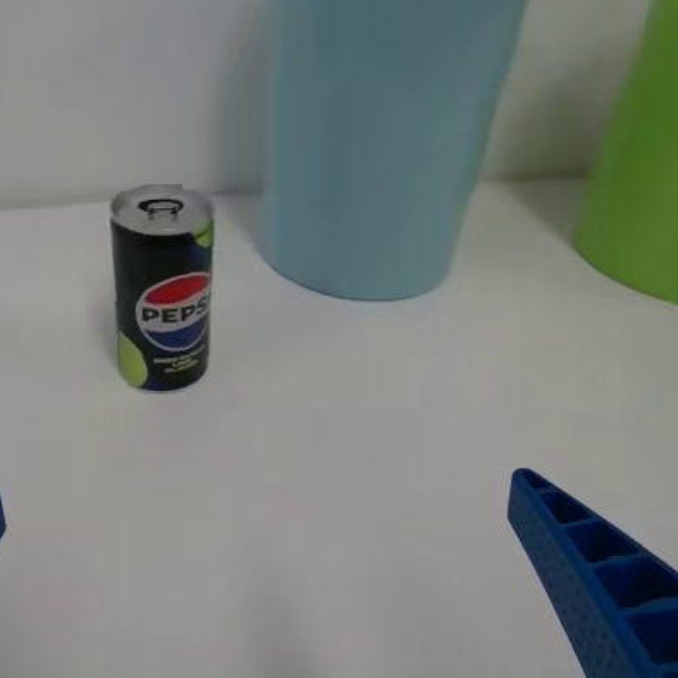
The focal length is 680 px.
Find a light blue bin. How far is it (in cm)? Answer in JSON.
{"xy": [388, 114], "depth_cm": 39.5}
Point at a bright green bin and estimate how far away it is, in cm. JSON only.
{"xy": [635, 166], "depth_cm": 48.7}
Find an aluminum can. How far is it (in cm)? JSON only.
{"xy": [162, 288], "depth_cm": 33.7}
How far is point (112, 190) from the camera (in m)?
0.567
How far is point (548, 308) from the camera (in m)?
0.481
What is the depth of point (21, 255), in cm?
49.4
